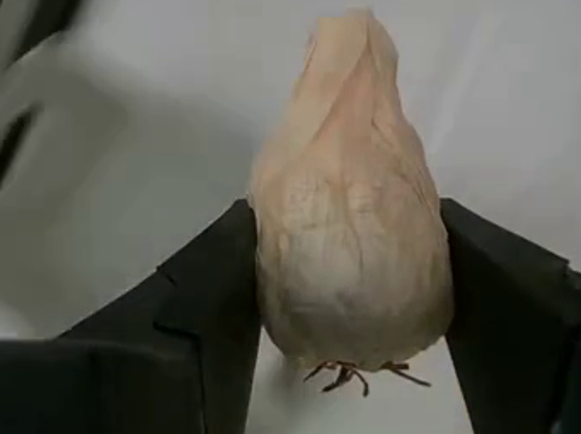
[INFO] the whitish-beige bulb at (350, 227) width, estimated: 1.2 inches
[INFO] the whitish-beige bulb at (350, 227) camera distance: 3.3 inches
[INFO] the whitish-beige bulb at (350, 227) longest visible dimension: 2.7 inches
